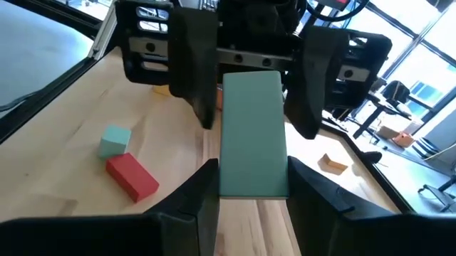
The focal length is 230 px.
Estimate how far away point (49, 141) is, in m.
0.272
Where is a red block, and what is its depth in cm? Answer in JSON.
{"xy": [132, 176], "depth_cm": 26.7}
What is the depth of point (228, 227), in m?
0.291
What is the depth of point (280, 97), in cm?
10.6
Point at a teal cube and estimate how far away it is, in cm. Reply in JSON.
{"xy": [115, 141], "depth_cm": 27.6}
